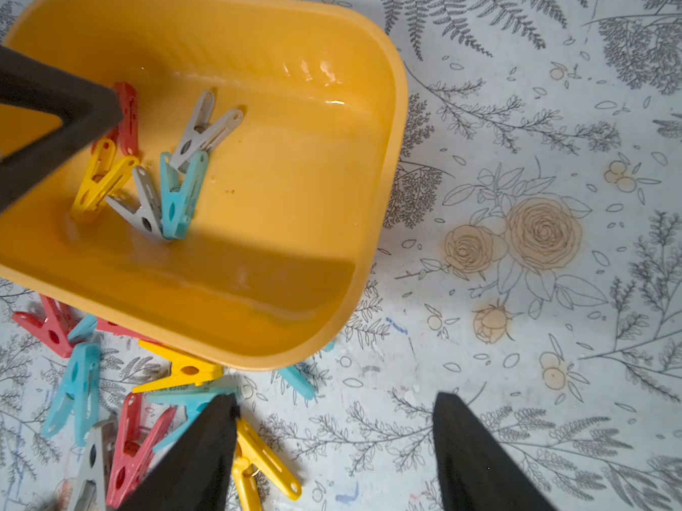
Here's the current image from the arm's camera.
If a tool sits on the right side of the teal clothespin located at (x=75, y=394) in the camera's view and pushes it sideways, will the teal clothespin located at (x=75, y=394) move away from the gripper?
yes
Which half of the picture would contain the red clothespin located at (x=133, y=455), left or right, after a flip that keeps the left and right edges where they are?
left
